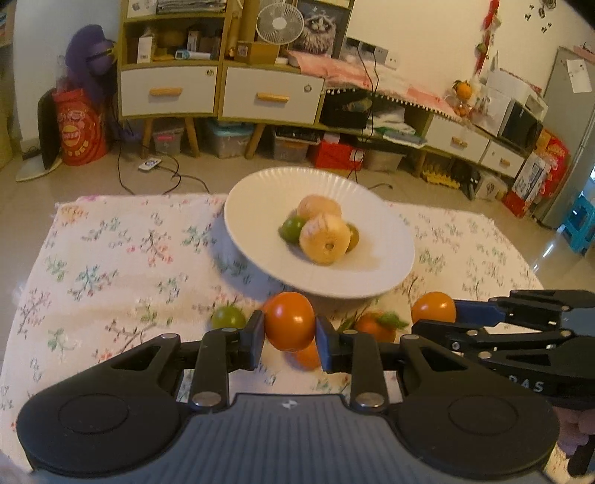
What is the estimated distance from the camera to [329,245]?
10.78 inches

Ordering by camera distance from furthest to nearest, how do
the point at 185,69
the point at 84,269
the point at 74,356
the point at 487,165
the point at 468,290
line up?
the point at 487,165 > the point at 185,69 > the point at 468,290 > the point at 84,269 > the point at 74,356

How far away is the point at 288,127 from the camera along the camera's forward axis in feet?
3.485

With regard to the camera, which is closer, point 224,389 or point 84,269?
point 224,389

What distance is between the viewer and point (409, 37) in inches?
38.02

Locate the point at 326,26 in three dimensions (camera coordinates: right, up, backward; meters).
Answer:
(0.165, 1.006, -0.909)

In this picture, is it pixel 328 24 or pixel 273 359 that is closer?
pixel 273 359

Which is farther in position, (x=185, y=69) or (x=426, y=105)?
(x=426, y=105)

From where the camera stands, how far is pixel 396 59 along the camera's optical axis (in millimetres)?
1063

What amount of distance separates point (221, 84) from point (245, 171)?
356 mm

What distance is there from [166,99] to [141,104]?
101 mm

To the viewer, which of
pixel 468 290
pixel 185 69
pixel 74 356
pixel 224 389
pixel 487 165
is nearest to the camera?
pixel 224 389

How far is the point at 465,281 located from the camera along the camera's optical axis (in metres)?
0.324

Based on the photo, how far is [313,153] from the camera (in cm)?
116.1

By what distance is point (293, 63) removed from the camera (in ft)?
2.900

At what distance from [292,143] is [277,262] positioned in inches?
38.20

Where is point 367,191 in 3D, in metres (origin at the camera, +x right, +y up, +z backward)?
(0.106, 0.084, -0.357)

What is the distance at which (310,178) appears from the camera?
1.179 feet

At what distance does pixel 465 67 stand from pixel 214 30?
1361 millimetres

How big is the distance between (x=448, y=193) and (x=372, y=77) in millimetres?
780

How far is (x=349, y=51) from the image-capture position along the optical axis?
101.3cm

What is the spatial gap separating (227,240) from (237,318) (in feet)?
0.360

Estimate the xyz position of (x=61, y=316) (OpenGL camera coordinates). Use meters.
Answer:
(-0.206, -0.056, -0.184)
